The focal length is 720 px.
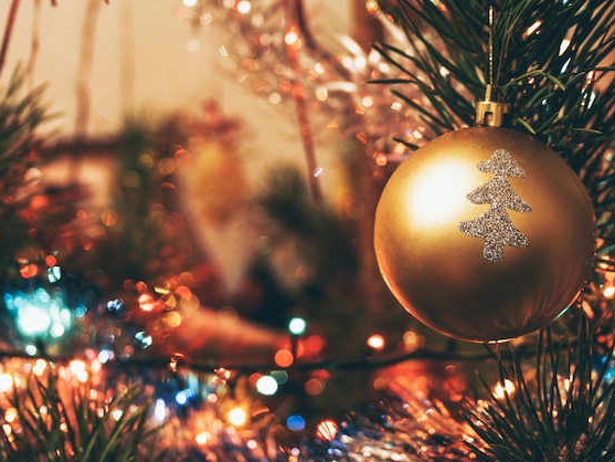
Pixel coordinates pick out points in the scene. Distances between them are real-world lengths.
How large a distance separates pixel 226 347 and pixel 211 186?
41 centimetres

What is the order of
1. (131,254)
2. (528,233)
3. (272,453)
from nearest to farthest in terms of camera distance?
(528,233), (272,453), (131,254)

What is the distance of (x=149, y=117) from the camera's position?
106 centimetres

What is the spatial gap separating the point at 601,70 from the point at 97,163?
972 mm

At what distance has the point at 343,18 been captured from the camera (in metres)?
1.18

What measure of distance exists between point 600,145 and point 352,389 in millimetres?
419

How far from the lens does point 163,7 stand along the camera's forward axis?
1.23 meters

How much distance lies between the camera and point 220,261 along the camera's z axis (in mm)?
1270

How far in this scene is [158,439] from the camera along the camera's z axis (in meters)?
0.38

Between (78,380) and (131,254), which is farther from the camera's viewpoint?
(131,254)

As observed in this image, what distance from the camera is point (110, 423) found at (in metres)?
0.39

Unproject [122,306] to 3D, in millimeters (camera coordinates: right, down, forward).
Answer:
(-115, 47, 451)

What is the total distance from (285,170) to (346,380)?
18.3 inches

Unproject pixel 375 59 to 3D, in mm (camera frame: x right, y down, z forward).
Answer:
(51, -129, 541)

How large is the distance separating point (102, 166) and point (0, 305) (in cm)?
71

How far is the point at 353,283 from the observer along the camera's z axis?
2.96ft

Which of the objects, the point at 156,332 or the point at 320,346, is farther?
the point at 320,346

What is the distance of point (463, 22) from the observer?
11.8 inches

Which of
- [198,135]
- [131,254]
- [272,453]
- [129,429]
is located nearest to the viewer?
[129,429]

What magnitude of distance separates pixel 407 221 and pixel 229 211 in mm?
861

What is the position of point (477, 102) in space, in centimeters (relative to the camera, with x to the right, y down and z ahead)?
(7, -5, 30)

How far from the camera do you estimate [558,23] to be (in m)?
0.29

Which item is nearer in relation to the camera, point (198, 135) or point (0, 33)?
point (0, 33)
